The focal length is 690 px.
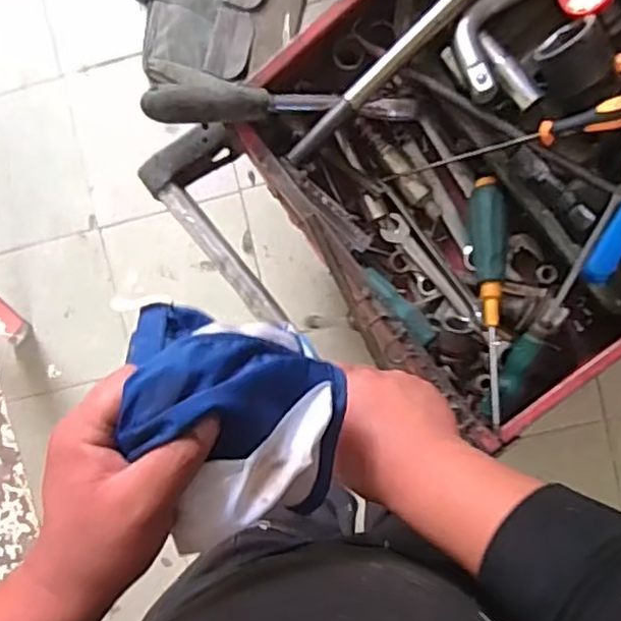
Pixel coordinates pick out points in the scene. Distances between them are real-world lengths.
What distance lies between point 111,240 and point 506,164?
101.0cm

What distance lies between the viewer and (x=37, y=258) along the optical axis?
1.460 m

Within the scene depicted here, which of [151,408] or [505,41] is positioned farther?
[505,41]

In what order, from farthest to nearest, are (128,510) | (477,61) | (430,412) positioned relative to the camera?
1. (477,61)
2. (430,412)
3. (128,510)

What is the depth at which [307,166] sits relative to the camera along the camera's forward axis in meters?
0.664

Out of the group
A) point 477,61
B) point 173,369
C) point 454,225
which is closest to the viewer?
point 173,369

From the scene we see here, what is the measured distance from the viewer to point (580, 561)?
0.353 meters

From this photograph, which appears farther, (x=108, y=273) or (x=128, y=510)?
(x=108, y=273)

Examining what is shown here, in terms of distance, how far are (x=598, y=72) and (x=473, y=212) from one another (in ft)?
0.454

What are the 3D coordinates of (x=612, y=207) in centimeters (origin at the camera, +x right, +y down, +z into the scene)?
(24.6, -8.0, 59.8)

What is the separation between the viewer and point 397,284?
0.678 meters

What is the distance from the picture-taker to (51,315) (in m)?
1.439

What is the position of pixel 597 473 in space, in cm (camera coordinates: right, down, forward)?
(59.2, 34.6, 142.8)

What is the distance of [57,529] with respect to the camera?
0.357 meters

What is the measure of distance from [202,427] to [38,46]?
1.308 meters

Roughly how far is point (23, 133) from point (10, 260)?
0.258 m

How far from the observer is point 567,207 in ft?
2.019

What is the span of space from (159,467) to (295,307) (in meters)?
1.095

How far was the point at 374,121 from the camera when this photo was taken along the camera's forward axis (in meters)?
0.664

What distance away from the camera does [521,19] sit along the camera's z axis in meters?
0.632

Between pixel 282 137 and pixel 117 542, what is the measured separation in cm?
44.4

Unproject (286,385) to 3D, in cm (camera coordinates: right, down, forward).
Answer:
(-1.5, 4.7, 41.5)

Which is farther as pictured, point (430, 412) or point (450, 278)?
point (450, 278)
